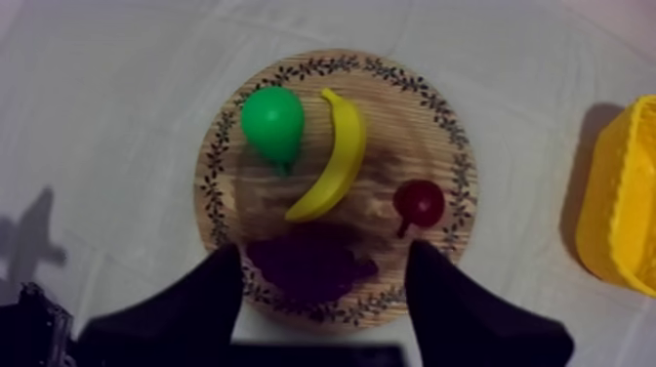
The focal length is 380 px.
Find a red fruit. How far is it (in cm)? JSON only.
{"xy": [418, 195], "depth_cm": 35.9}
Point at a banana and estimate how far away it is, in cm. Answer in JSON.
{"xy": [326, 192], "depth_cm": 37.0}
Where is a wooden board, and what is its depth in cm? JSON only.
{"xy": [418, 142], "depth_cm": 40.3}
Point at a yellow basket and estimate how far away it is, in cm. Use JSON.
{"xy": [616, 229], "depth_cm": 28.7}
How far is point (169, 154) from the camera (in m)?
0.41
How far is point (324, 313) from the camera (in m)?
0.38
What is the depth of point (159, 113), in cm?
42.1
